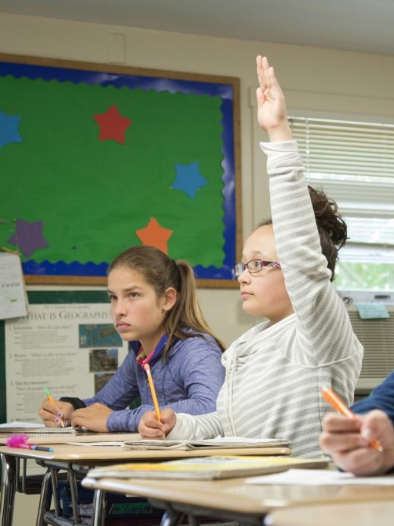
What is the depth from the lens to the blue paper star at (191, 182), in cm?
400.8
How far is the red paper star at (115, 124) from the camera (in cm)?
392.2
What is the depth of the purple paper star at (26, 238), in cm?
373.2
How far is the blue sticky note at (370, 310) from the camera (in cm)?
419.9
